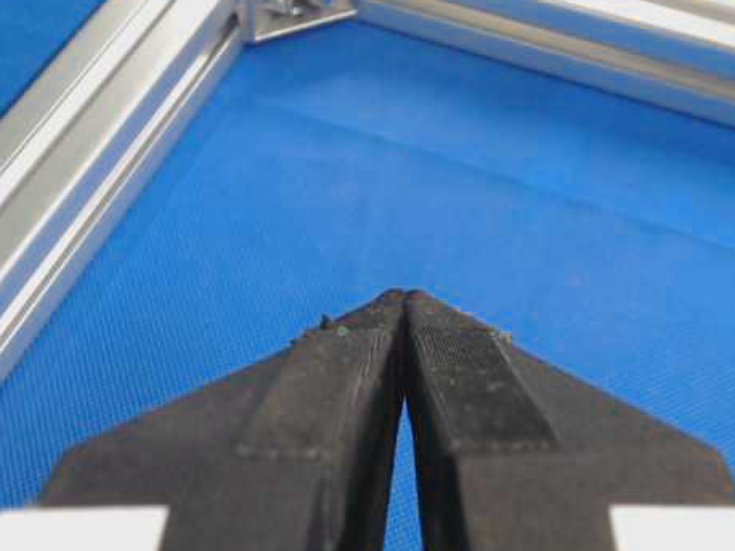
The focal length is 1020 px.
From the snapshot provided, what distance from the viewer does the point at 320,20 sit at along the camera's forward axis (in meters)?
0.321

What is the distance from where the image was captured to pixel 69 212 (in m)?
0.260

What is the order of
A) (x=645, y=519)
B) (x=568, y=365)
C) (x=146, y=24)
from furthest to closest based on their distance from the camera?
(x=146, y=24) → (x=568, y=365) → (x=645, y=519)

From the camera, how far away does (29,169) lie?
0.260 metres

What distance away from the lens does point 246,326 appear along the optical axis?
0.259 meters

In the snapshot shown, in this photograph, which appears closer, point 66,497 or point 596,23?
point 66,497

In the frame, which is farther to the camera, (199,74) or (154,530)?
(199,74)

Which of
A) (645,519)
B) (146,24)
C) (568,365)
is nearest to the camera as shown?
(645,519)

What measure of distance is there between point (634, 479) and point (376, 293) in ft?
0.636

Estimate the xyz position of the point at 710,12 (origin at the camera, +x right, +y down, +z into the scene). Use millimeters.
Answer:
(100, -77, 297)

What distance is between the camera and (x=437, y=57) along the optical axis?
322 mm

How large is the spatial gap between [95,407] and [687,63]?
7.55 inches

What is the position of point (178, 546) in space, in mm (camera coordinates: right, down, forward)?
(-12, 18, 68)

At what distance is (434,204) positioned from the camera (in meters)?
0.285

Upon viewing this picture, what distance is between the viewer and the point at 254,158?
29.4 cm

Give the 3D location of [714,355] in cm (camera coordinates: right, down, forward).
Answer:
(8.9, 2.0, 25.8)

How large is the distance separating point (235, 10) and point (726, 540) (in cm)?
27.2

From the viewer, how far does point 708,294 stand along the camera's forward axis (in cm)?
26.9

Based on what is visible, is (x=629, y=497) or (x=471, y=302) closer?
(x=629, y=497)

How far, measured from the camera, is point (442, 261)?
274 mm

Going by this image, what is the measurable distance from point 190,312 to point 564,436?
0.188 meters

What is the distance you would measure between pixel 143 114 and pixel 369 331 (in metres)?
0.174

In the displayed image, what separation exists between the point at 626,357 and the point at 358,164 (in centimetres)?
9.3
